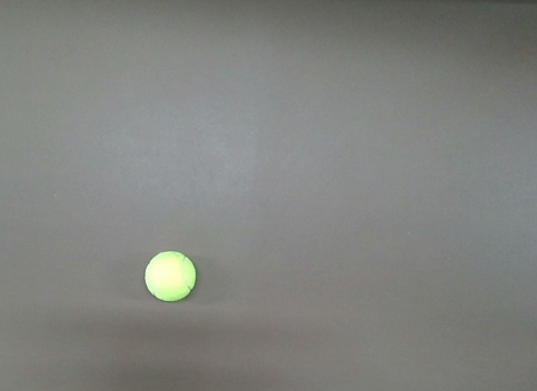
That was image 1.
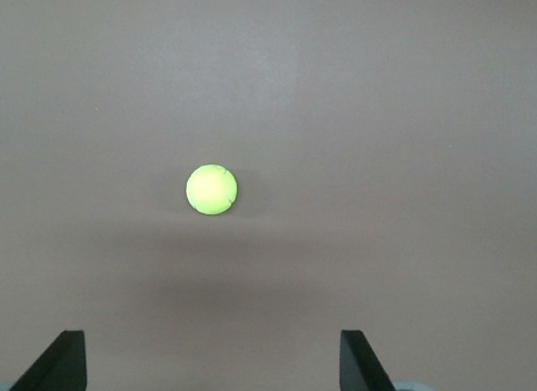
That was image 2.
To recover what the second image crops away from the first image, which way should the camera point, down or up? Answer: up
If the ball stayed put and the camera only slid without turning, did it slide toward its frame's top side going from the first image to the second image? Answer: no
